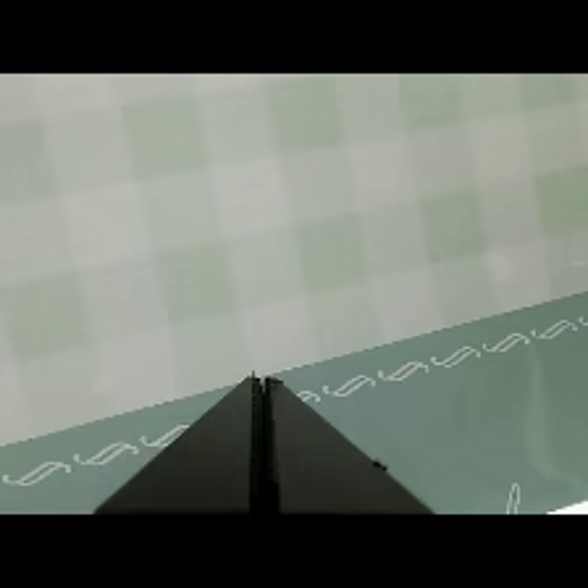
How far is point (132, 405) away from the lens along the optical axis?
0.335 metres

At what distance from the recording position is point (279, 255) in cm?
35.0

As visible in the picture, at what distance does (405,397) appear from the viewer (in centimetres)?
37.3

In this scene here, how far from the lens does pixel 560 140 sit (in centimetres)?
38.9

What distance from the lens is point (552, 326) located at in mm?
395

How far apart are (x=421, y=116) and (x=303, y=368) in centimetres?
16.1

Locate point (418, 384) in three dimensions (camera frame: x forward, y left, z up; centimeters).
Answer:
(37.5, -8.6, -4.8)

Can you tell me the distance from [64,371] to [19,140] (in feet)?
0.389

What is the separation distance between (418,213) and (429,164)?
0.098 ft

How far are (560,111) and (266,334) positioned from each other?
9.00 inches

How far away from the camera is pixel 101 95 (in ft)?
1.057

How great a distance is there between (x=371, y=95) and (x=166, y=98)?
4.54 inches

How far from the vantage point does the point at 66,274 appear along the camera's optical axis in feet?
1.059

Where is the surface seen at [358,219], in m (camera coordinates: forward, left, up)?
(0.360, -0.048, 0.049)

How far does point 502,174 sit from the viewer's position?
381 mm

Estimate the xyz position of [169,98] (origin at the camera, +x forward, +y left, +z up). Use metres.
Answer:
(0.330, 0.055, 0.108)

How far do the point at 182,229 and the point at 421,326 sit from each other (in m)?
0.151

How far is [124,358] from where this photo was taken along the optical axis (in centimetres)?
33.2
